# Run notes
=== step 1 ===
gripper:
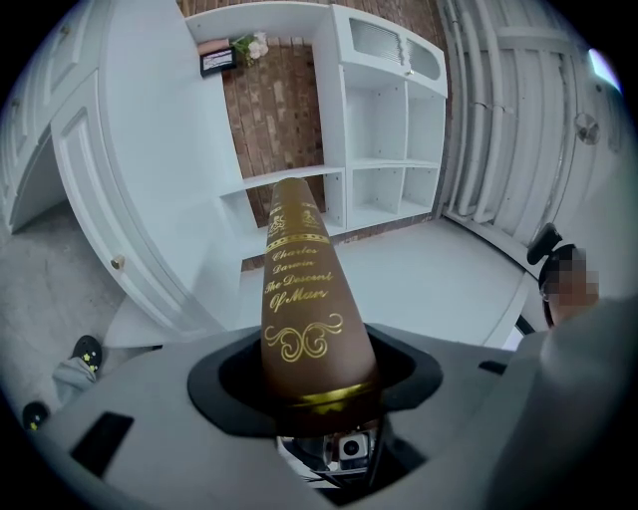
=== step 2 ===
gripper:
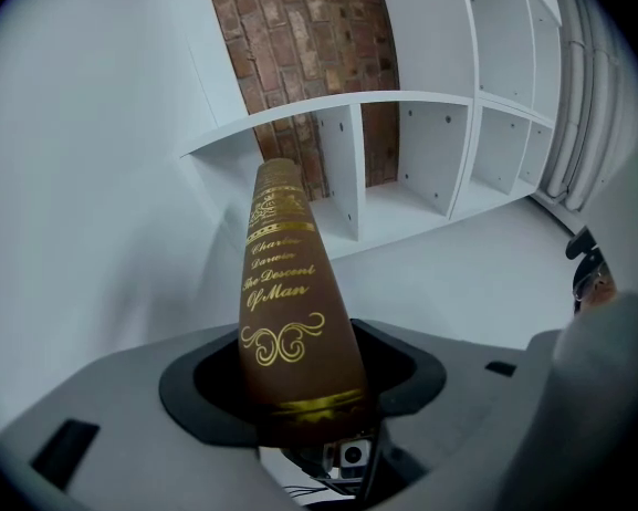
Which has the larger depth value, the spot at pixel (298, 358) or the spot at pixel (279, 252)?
the spot at pixel (279, 252)
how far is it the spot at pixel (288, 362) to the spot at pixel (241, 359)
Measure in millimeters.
29 mm
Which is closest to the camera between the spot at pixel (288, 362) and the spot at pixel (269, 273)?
the spot at pixel (288, 362)
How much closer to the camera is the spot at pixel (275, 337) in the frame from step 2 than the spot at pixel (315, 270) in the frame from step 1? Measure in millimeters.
24 mm
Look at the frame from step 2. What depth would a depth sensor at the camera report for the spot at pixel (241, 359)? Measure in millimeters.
72 mm
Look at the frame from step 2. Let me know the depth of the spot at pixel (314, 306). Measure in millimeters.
78 mm
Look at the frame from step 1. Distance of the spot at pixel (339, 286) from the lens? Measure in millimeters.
91 mm
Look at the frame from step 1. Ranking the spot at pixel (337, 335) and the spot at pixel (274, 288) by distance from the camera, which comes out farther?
the spot at pixel (274, 288)
